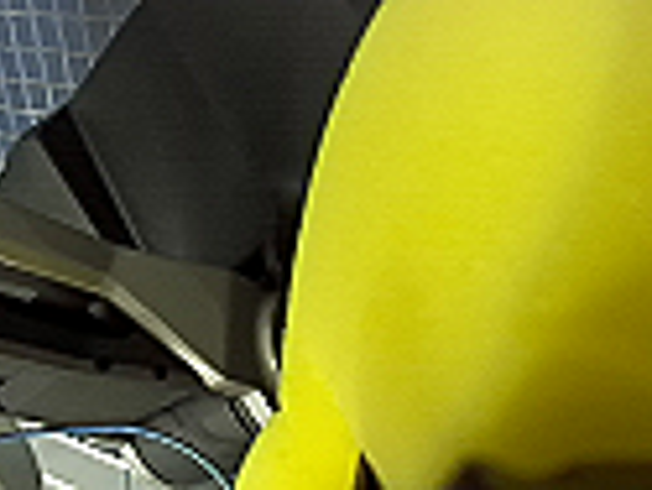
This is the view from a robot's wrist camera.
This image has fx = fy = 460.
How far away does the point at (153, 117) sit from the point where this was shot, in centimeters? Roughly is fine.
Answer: About 41 cm.
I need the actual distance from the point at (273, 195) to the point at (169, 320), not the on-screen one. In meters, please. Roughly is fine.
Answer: ~0.13 m
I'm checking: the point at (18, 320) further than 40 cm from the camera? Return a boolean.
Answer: false
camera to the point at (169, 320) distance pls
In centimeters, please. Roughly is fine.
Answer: The camera is 26 cm from the point at (169, 320).
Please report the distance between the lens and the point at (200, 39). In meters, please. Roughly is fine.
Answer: 0.34 m.
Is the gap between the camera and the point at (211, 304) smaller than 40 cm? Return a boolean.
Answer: true
